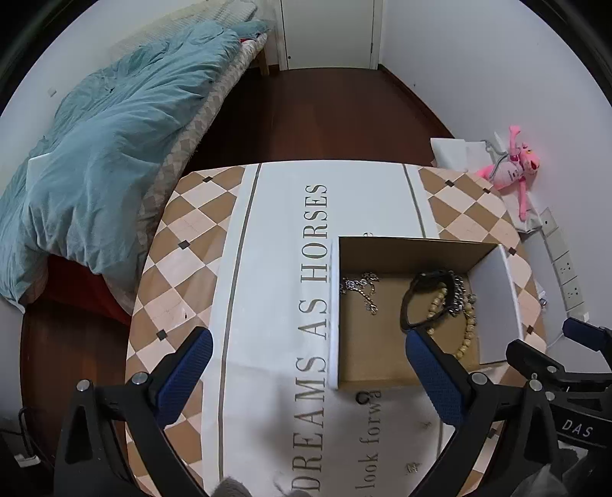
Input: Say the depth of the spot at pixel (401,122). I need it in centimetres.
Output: ~114.3 cm
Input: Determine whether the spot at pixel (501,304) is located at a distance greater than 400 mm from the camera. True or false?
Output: false
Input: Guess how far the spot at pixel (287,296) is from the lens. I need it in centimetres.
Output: ~24.2 cm
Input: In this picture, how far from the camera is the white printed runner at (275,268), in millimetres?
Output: ~257 mm
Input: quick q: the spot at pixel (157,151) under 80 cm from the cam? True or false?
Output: true
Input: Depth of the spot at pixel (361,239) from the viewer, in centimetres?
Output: ~19.0 cm
